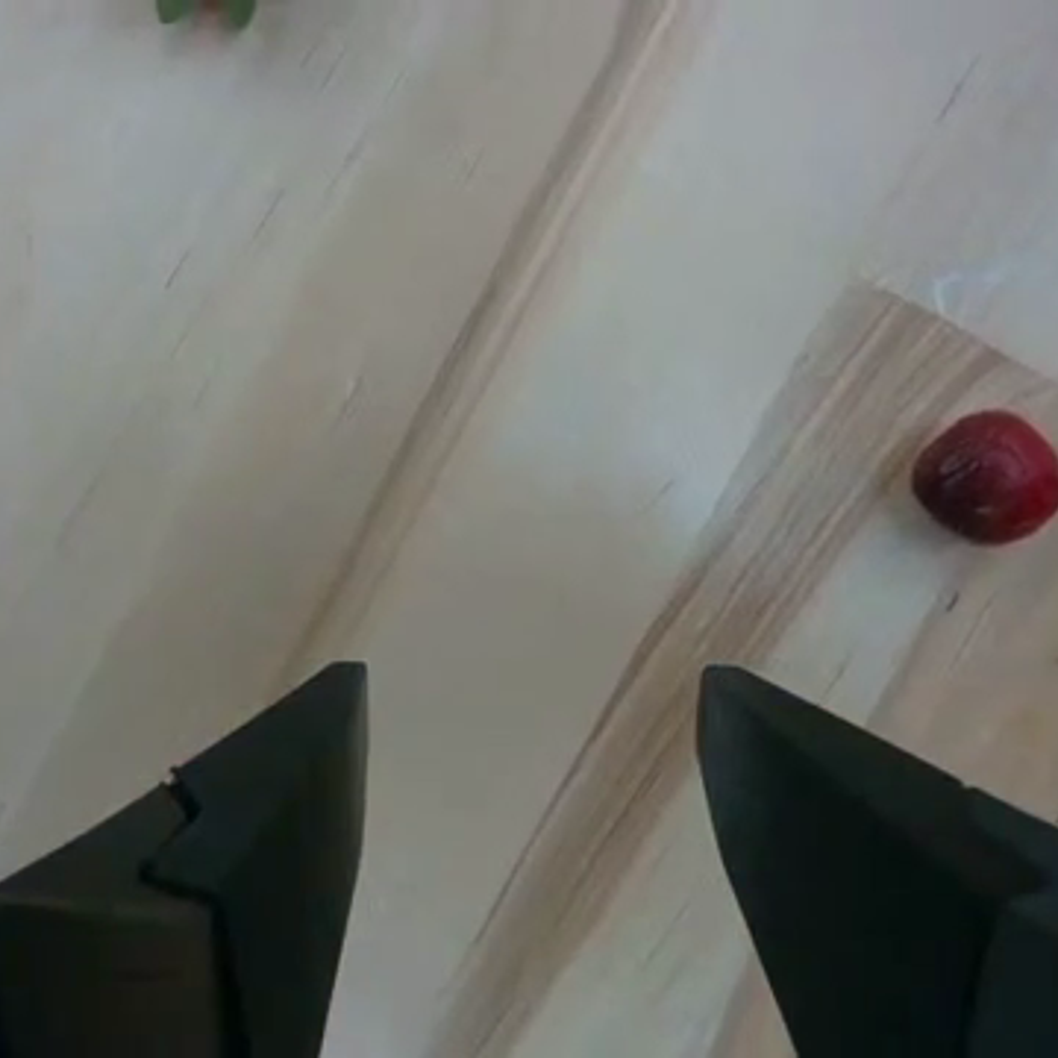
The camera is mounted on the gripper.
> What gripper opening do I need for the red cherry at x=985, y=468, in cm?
Approximately 2.2 cm.
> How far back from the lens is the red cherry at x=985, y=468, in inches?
The camera is 6.2 in from the red cherry at x=985, y=468.
